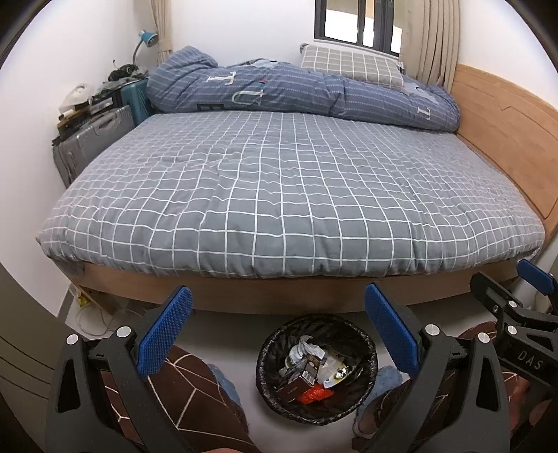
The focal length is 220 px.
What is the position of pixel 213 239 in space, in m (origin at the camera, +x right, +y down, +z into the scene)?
(-0.103, 0.018, 0.339)

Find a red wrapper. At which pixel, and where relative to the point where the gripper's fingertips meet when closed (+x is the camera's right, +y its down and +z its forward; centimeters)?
(315, 396), offset (11.3, 45.0, 34.6)

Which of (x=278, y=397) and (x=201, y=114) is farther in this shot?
(x=201, y=114)

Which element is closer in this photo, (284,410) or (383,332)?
(383,332)

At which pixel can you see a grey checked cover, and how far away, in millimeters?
[279,194], 408 millimeters

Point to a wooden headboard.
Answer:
(505, 139)

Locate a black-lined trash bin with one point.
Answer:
(362, 348)

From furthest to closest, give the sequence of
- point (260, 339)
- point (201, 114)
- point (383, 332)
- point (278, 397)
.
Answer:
point (201, 114) → point (260, 339) → point (278, 397) → point (383, 332)

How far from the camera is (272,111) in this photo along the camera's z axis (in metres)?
0.932

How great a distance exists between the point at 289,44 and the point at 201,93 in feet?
2.311

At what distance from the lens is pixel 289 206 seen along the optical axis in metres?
0.379

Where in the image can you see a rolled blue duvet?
(296,91)

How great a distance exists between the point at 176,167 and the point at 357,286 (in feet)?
1.672

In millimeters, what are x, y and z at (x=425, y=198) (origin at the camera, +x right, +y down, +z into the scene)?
(369, -76, 434)

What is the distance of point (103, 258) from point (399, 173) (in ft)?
2.479

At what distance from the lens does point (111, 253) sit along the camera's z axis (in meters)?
0.331

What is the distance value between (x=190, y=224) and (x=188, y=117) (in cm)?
80.9

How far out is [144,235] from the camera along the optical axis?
0.337 m

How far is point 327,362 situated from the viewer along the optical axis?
1.750 feet

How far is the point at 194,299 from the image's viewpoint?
0.463 metres

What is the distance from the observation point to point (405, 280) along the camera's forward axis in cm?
40.4

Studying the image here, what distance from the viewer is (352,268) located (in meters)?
0.342
